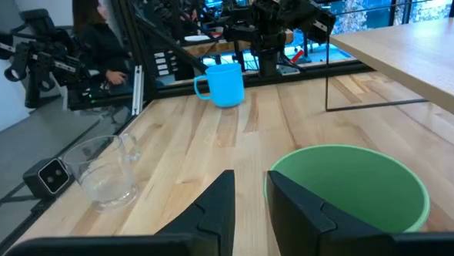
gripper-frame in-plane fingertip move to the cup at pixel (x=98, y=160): 177 mm to the left, 79 mm down
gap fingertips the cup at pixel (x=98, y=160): 267 mm
